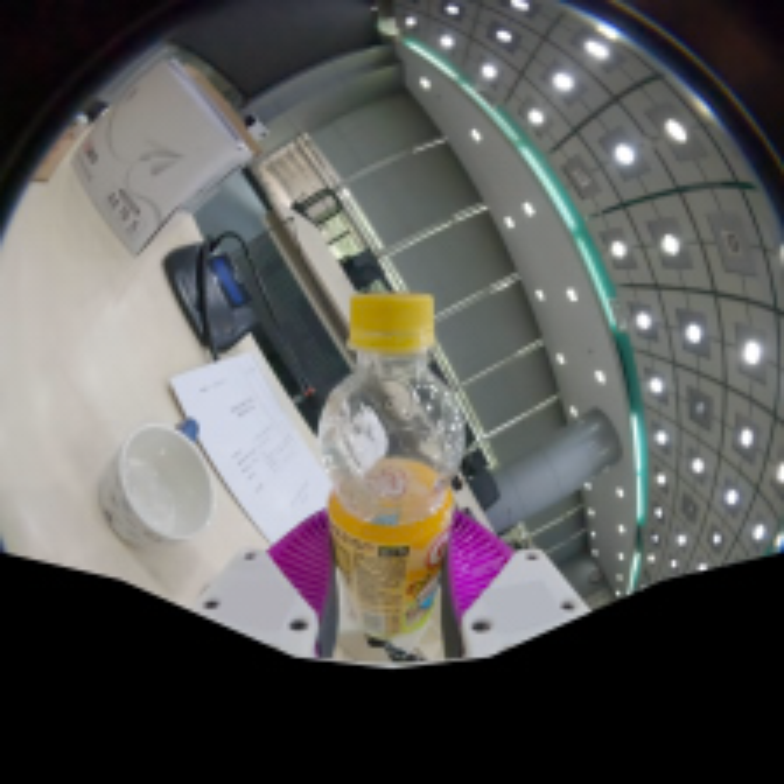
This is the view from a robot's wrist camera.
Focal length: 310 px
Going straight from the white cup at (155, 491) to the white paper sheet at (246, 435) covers 18.4cm.
